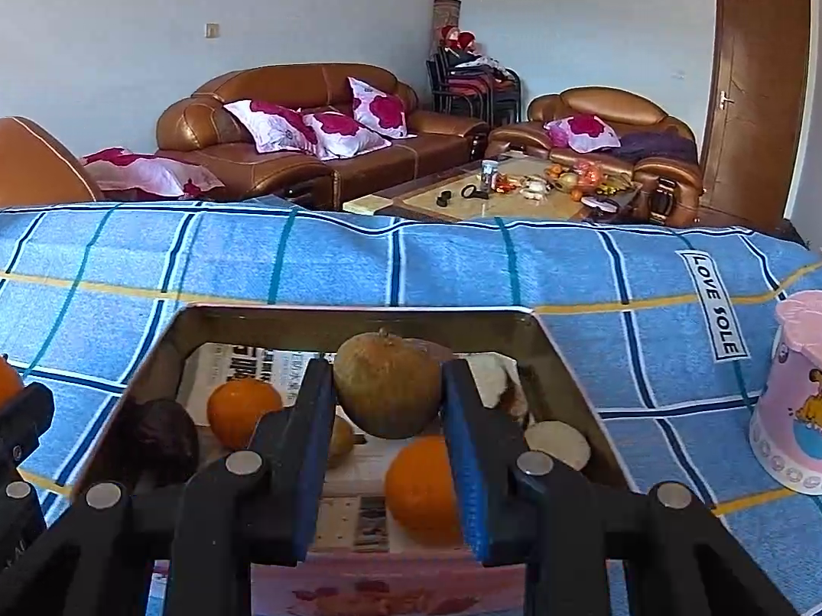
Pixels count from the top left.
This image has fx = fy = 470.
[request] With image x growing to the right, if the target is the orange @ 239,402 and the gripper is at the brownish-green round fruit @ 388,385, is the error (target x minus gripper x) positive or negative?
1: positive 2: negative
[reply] 2
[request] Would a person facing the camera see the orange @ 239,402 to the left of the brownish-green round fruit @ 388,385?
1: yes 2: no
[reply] 2
